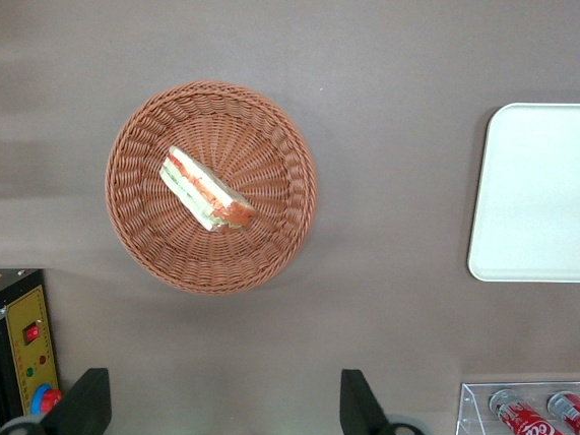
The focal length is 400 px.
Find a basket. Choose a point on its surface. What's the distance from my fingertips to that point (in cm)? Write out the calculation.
Where the fingertips would meet: pixel (228, 375), depth ≈ 16.3 cm
Basket: pixel (138, 229), depth ≈ 58.4 cm
Forward = object depth − fingertip depth = 58.4 − 16.3 = 42.1 cm
Right of the fingertips ≈ -16.5 cm
Down from the fingertips ≈ -8.2 cm
Distance = √(forward² + right² + down²) = √(42.1² + (-16.5)² + (-8.2)²) = 46.0 cm
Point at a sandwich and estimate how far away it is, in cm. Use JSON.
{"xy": [206, 190], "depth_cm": 49.2}
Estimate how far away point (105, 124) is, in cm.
57.6
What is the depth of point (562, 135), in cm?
56.7
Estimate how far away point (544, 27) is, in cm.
53.6
